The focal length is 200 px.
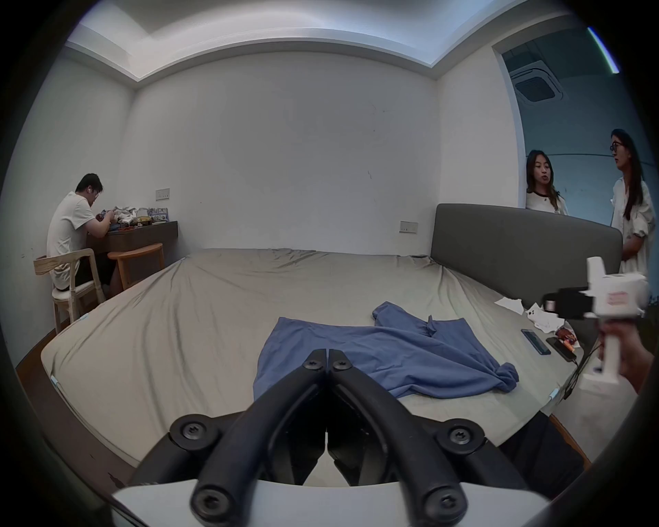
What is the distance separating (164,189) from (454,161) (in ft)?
8.139

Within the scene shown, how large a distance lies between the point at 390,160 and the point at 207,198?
4.940 feet

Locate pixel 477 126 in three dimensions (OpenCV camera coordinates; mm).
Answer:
(1079, -1015, 915)

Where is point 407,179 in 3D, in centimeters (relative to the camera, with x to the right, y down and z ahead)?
(64.4, -71.1, 145.1)

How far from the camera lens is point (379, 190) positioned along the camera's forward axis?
145.7cm

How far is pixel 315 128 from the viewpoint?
4.167 feet

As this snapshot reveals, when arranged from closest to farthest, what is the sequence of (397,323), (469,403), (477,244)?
(469,403)
(397,323)
(477,244)

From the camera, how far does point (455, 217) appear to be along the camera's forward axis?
1261 millimetres

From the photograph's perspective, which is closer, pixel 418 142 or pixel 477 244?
pixel 477 244

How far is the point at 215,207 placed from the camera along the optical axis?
1.344 metres

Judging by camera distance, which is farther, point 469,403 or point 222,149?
point 222,149

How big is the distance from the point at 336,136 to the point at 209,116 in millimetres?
1096

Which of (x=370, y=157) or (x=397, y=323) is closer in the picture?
(x=397, y=323)

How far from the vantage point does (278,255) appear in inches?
52.41

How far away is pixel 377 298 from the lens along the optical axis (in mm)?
783

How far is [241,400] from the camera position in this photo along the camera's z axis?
11.24 inches

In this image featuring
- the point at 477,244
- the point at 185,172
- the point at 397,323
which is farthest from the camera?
the point at 185,172

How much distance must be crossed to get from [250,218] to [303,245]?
47.0 centimetres

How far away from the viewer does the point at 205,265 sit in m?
1.019

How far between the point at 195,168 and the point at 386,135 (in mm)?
1594

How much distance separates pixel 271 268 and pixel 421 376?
35.03 inches

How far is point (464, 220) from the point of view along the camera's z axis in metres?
1.163

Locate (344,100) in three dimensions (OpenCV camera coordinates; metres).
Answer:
(0.120, -1.332, 1.218)
